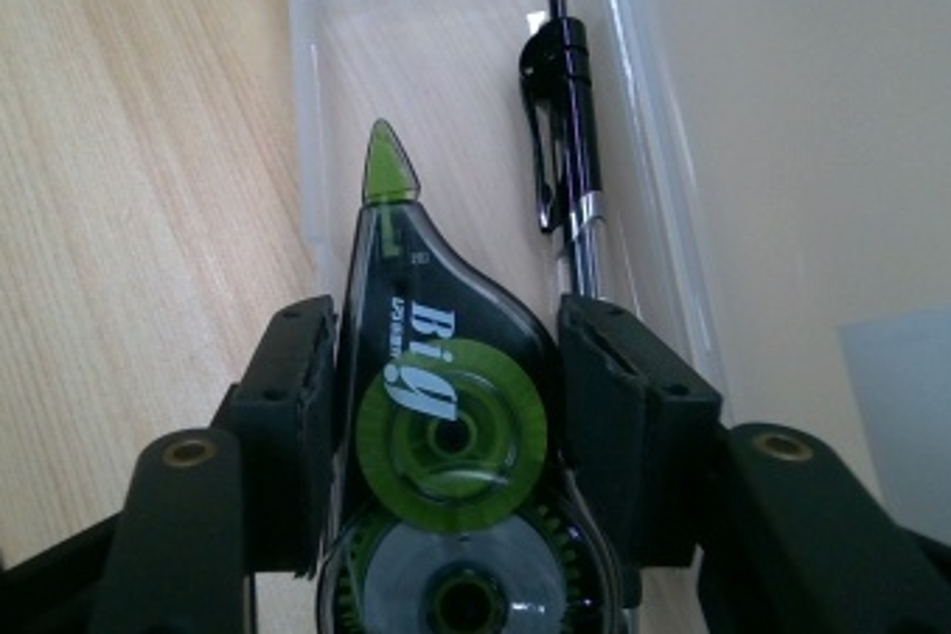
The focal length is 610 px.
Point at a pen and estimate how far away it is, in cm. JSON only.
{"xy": [554, 57], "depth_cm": 13.8}
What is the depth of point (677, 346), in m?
0.133
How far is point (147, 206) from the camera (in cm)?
15.2
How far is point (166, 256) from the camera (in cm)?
14.8
